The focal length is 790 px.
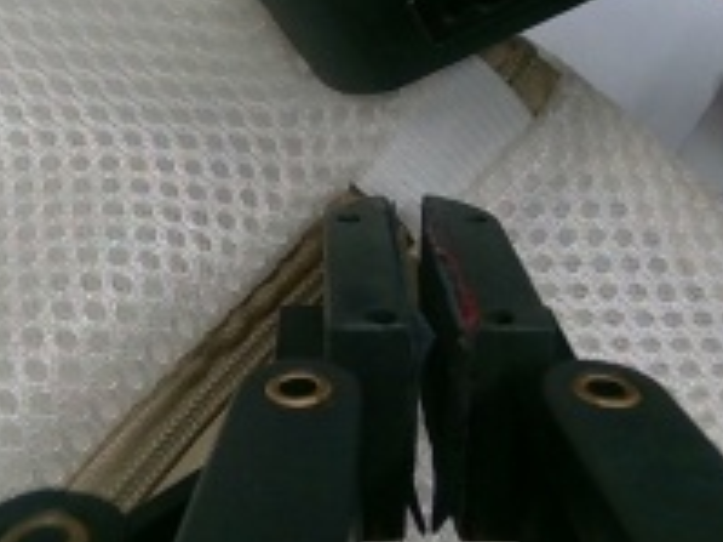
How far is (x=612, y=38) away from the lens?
171 mm

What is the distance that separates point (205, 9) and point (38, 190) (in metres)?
0.039

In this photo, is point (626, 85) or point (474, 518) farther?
point (626, 85)

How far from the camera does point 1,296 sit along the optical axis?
11.5cm

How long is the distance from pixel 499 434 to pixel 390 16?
6.0cm

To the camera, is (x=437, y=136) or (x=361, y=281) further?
(x=437, y=136)

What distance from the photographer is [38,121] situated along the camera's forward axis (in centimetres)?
12.4

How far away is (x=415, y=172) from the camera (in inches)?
4.74

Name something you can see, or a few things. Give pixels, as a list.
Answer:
- white tape band [441,136]

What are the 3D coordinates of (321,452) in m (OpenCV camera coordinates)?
(-0.003, 0.014, 0.062)

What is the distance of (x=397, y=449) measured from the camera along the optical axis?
7.9 cm

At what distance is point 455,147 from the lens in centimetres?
12.3

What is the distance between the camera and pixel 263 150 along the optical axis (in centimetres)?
12.7

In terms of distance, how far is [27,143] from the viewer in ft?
0.402

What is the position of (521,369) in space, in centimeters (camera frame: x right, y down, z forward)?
(1.5, 0.9, 7.5)

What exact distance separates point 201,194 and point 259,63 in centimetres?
2.3

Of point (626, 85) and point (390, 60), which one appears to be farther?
point (626, 85)

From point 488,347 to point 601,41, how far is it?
4.63 inches
